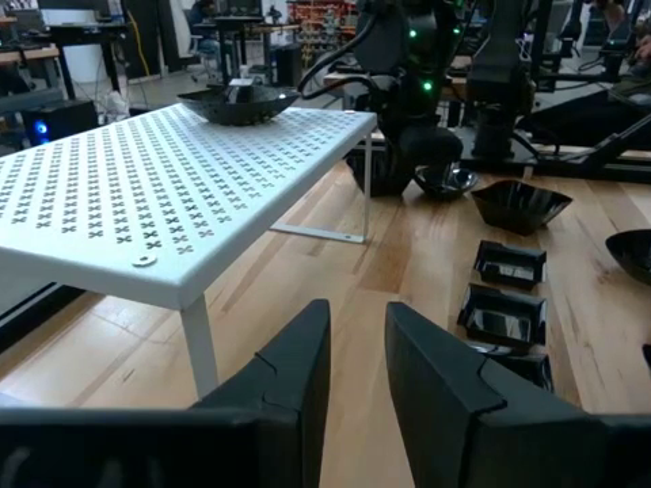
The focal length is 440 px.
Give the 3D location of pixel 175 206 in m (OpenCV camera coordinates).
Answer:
(-0.077, -0.019, 0.227)

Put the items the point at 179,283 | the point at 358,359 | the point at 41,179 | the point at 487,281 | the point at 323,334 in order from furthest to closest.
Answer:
the point at 487,281 > the point at 358,359 > the point at 41,179 > the point at 179,283 > the point at 323,334

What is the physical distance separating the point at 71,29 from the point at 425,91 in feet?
10.301

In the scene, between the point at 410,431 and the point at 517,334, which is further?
the point at 517,334

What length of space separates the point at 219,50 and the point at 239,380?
12.398 ft

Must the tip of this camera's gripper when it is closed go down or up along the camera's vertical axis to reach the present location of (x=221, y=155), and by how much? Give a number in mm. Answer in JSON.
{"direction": "up", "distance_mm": 83}

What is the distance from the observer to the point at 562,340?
335mm

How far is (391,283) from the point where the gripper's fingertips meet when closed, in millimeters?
306

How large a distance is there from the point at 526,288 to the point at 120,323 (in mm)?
359

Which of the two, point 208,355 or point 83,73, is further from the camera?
point 83,73

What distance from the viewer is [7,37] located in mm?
2669

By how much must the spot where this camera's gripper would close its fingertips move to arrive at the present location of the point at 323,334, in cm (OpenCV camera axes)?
(-1.1, -0.3, -2.5)

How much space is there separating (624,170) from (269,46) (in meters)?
3.352

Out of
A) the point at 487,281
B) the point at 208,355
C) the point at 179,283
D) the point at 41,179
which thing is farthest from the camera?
the point at 487,281

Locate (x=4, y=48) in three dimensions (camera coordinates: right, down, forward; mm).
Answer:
(-1940, -1185, 2636)

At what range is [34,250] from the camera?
185 millimetres

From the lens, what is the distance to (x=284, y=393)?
61 millimetres

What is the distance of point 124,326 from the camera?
36.0cm

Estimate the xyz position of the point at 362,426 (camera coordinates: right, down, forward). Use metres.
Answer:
(0.023, 0.112, 0.268)

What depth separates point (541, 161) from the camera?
666 millimetres

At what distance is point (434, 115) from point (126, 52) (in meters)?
3.353

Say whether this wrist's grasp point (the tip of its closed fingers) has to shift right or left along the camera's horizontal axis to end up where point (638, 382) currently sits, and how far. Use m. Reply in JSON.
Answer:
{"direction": "right", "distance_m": 0.204}

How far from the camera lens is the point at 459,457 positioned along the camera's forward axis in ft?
0.212

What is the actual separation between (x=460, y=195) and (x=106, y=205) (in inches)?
18.85

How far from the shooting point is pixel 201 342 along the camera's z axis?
18.7 cm

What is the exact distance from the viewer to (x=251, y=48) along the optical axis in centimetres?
351.2
